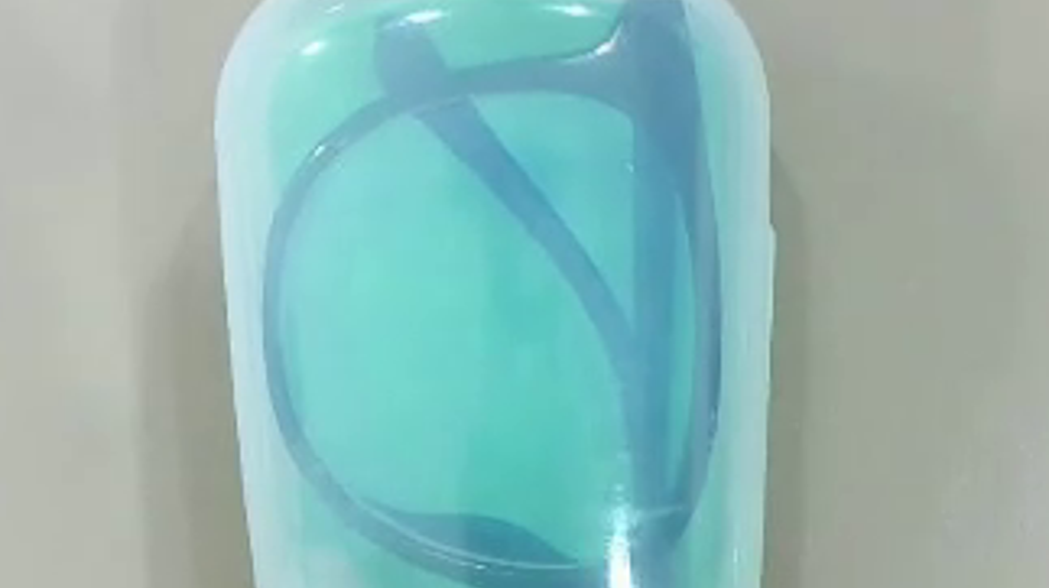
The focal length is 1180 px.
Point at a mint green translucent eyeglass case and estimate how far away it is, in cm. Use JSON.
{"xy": [495, 134], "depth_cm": 11.2}
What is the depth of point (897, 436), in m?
0.161
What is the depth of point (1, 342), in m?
0.146
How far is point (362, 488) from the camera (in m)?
0.115
